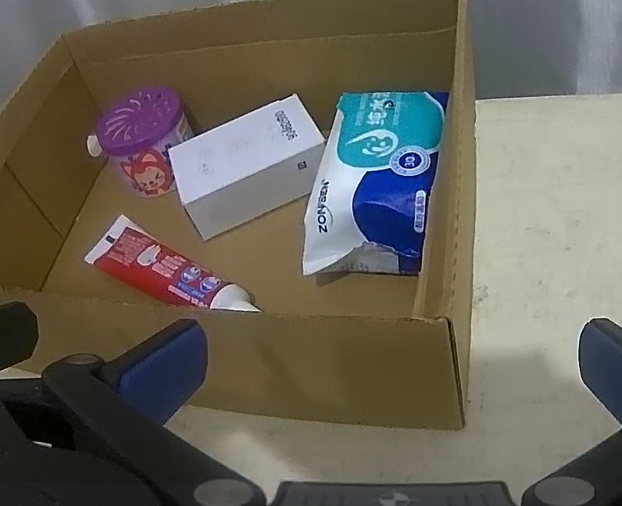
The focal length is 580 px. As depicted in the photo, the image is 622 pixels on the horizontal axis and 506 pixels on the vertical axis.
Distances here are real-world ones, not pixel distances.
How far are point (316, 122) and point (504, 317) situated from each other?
0.628ft

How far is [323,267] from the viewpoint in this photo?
0.300 m

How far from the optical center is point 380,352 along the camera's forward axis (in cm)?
21.4

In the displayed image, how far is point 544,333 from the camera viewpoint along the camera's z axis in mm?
284

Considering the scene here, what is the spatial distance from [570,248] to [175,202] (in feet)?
0.870

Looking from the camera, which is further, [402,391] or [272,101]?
[272,101]

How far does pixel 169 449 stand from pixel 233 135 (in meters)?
0.329

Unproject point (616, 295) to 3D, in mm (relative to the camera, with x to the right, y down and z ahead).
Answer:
(164, 26, 283)

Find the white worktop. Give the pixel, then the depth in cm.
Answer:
(619, 215), 31.1 cm

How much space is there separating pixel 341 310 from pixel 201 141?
0.505 ft

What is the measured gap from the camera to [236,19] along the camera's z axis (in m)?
0.350

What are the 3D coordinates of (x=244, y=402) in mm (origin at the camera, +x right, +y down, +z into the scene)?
(-35, 76, 289)

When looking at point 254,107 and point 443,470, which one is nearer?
point 443,470

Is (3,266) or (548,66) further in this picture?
(548,66)

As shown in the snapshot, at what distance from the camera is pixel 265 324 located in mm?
215

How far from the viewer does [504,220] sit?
33.3 cm

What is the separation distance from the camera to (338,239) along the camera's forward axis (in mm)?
299

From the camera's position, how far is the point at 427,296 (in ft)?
0.685
